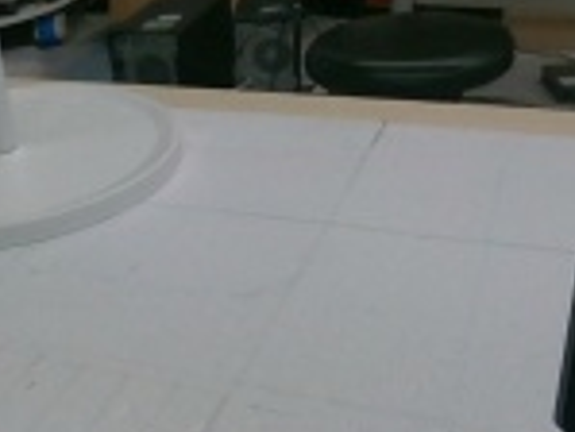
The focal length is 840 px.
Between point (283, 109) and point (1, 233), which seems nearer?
point (1, 233)

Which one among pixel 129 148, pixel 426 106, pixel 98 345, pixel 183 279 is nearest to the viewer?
pixel 98 345

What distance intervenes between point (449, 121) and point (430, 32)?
3.093ft

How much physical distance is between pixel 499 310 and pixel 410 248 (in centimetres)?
5.7

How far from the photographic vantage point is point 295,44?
1975 mm

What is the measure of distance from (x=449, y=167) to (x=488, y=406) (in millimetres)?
190

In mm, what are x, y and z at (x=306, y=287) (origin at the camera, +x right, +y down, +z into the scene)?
(7, 31, 361)

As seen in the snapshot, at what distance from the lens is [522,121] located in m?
0.516

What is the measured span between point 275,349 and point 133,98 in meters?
0.274

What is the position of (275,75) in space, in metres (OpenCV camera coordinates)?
(-0.035, -0.327, 1.998)

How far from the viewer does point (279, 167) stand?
0.467 metres

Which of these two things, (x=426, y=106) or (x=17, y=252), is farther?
(x=426, y=106)

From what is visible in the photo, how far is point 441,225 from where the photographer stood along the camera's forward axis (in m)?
0.407

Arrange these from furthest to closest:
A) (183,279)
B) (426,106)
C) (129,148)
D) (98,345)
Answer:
(426,106) → (129,148) → (183,279) → (98,345)

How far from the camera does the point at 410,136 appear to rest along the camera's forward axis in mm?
500

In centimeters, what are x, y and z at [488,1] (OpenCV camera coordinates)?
(48.3, -52.6, 219.3)

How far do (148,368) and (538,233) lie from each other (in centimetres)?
19.1

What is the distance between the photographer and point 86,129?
49.7 centimetres

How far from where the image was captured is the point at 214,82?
2020mm

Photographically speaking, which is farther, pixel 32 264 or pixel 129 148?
pixel 129 148

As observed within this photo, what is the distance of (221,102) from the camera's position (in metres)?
0.567

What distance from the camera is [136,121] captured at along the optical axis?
0.507m

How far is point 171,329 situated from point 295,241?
86mm
